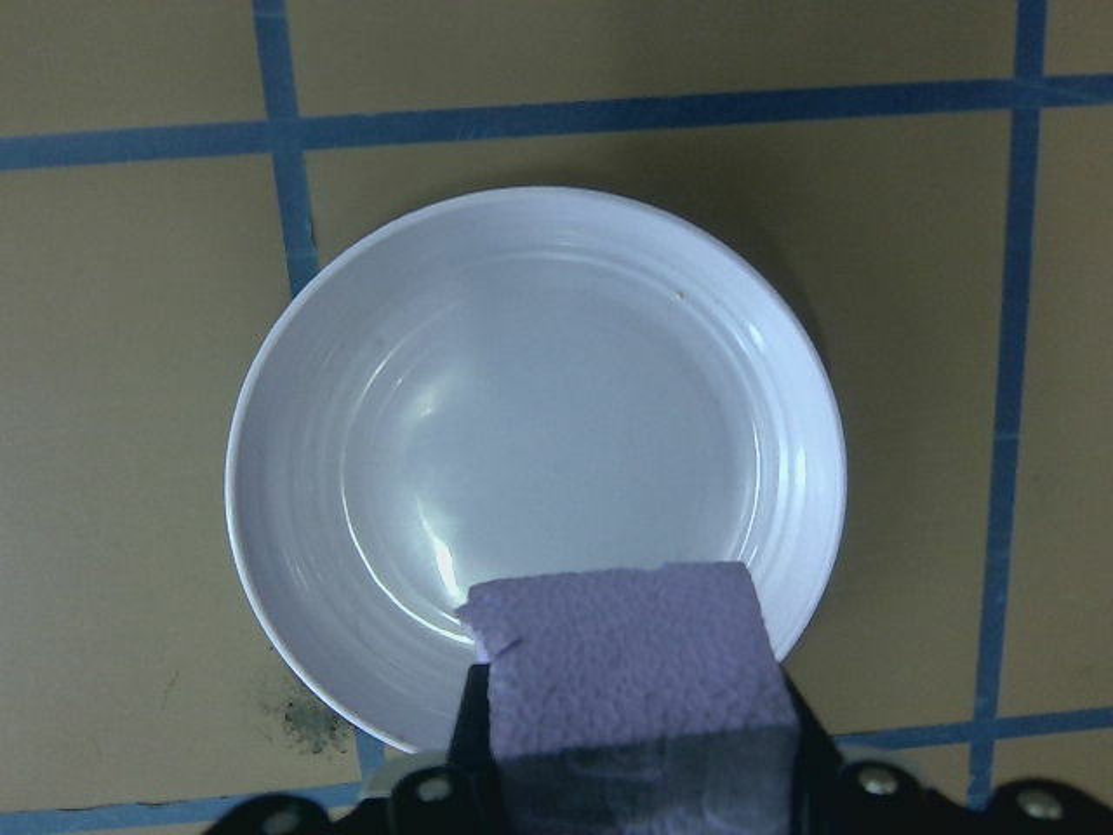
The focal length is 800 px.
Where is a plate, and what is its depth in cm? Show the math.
Location: (534, 381)
Endpoints: (229, 531), (824, 372)
Size in pixels = √((824 − 229)² + (531 − 372)²) = 616 px
True size ≈ 19.5 cm
Distance = focal length × true size / size in pixels = 800 × 19.5 / 616 = 25.3 cm
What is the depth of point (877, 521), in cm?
29.7
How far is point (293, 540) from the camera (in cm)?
26.7
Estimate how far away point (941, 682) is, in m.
0.32
